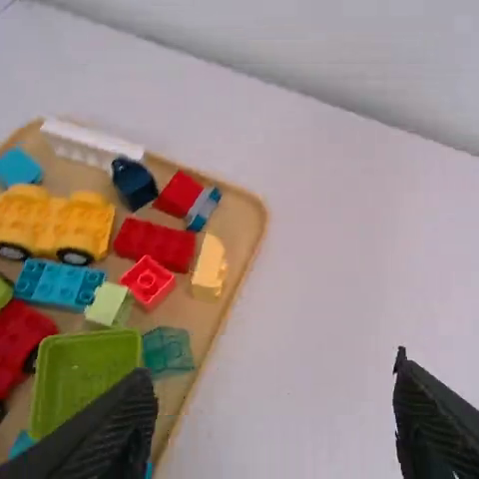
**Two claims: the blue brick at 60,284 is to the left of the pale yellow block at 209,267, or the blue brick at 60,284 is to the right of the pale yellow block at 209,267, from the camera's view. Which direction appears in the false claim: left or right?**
Right.

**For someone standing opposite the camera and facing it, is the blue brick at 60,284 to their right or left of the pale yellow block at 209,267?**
Right.

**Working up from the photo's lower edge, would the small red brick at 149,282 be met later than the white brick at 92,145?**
No.

